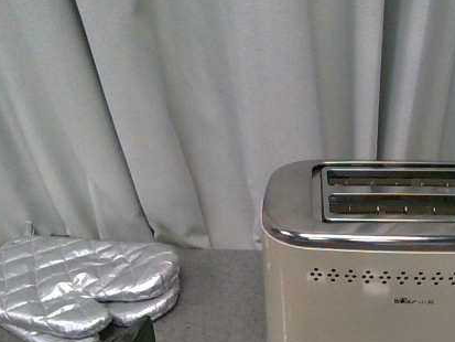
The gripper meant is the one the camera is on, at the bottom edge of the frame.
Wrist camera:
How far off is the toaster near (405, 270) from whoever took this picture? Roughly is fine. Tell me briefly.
Close to 333 mm.
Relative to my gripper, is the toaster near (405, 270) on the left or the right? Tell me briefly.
Right, I think.
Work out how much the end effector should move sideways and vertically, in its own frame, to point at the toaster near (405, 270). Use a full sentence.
It's 79 mm to the right and 125 mm down in the gripper's frame.
